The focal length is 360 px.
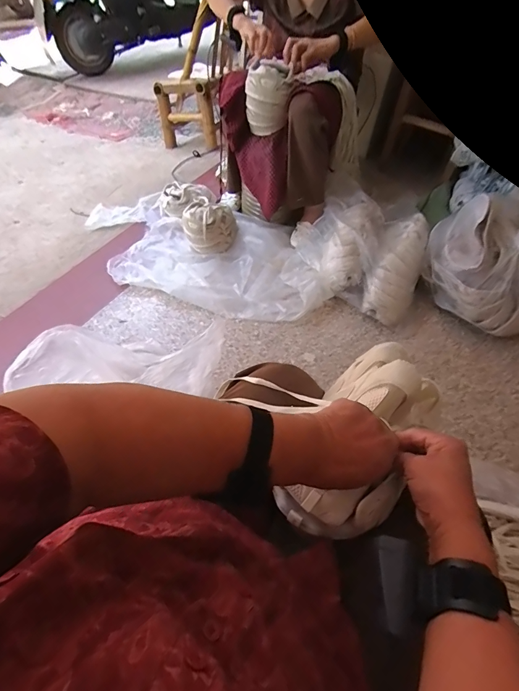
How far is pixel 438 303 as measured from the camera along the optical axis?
115.0 centimetres

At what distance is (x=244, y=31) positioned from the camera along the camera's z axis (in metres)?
0.99

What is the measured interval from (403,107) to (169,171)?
38.92 inches

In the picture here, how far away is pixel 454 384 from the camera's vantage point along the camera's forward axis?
101.5 cm

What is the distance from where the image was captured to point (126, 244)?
4.159 ft

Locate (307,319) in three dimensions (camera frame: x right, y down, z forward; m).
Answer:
(0.149, -0.082, 1.119)

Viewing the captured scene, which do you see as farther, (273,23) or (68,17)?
(68,17)

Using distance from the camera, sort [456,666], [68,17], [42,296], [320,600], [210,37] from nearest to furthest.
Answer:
[456,666]
[320,600]
[42,296]
[210,37]
[68,17]

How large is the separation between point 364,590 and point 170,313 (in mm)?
918

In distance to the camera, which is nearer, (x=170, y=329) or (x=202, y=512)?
(x=202, y=512)

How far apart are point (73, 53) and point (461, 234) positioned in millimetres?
2391

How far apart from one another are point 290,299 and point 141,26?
1.99m

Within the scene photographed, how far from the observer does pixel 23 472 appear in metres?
0.19

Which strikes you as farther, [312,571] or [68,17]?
[68,17]

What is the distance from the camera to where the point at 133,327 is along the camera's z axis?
1.09m

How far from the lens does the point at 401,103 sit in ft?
4.56

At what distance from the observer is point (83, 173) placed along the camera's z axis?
1665mm

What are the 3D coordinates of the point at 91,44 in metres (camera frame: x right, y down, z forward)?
(-0.955, -1.712, 2.039)

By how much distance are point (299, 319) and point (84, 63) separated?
2.19 meters

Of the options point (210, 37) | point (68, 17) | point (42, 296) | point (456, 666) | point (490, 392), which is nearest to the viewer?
point (456, 666)

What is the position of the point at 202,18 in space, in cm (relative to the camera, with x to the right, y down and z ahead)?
(-20.8, -119.4, 130.9)

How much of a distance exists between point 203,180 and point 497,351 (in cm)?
126.0

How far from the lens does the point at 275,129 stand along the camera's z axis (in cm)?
106.2
